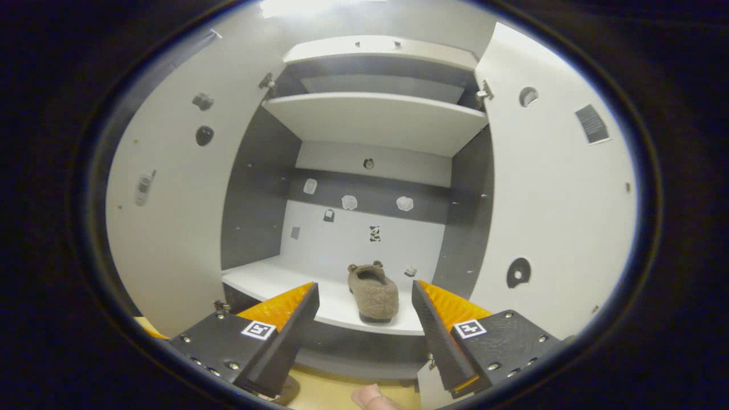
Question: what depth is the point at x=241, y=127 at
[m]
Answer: approximately 0.261 m

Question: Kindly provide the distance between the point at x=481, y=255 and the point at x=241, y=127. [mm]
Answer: approximately 501 mm

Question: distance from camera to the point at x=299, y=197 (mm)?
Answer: approximately 545 mm

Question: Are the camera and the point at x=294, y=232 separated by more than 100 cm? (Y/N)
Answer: N

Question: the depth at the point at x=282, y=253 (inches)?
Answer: approximately 21.4 in

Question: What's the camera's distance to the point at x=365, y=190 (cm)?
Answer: approximately 53.1 cm

